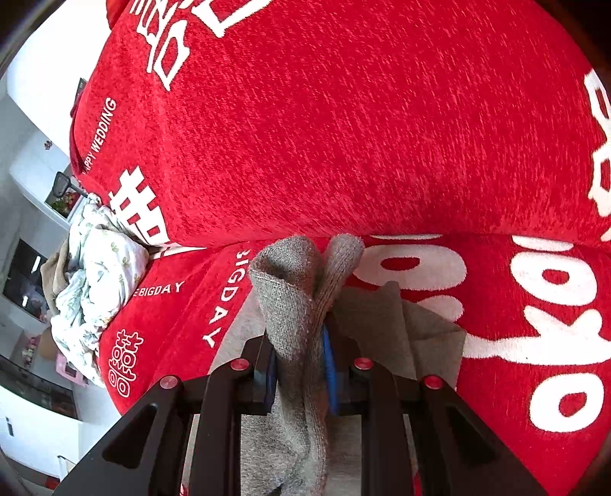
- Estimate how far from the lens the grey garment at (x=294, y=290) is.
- 9.9 cm
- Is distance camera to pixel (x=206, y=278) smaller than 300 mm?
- no
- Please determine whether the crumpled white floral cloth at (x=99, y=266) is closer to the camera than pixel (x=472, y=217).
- no
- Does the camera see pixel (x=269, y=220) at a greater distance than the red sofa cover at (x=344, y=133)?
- yes
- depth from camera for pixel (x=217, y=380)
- 6.7 cm
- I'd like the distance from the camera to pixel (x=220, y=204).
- 29.5 cm
